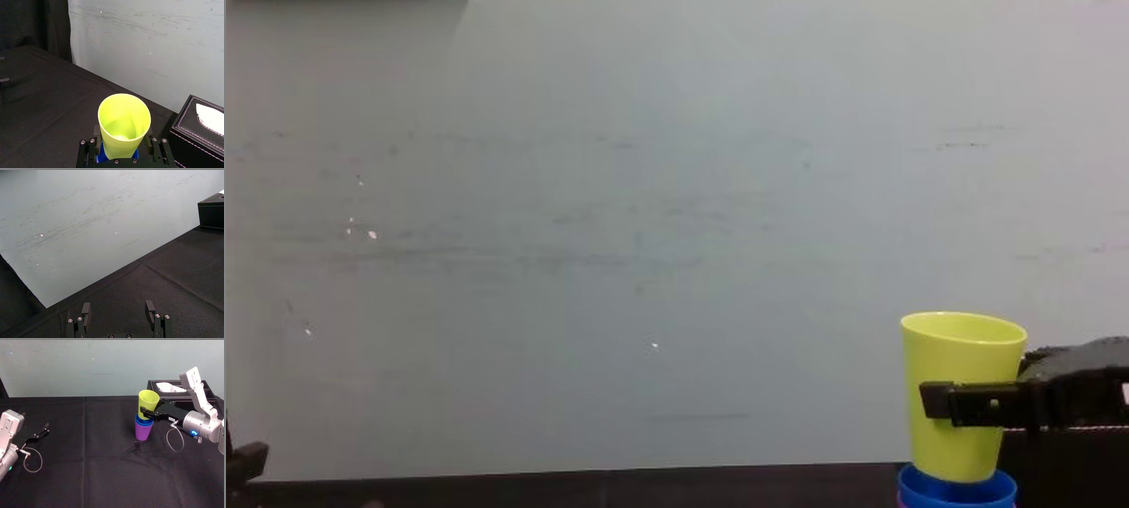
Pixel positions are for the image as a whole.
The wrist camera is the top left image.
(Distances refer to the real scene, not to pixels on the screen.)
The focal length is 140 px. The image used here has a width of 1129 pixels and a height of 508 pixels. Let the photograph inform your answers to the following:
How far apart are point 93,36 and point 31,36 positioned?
1.123 feet

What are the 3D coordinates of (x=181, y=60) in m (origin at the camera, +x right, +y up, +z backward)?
(0.284, 0.105, -0.575)

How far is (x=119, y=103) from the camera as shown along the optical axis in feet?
0.56

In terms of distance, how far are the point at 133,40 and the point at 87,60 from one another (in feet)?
1.34

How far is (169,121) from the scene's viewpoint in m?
0.38

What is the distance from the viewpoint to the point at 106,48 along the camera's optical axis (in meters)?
0.81

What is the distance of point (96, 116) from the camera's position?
0.39 metres

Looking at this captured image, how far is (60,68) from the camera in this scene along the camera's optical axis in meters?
0.58

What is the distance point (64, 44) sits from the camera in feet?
2.77

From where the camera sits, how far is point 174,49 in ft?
1.88

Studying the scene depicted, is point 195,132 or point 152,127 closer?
point 195,132

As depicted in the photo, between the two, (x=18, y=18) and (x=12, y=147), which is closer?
(x=12, y=147)

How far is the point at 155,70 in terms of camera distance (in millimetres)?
671

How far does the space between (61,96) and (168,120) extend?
1.099ft

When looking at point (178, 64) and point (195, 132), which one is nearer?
point (195, 132)

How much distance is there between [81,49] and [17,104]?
642mm

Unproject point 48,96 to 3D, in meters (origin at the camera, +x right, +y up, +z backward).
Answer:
(-0.208, -0.033, -0.442)
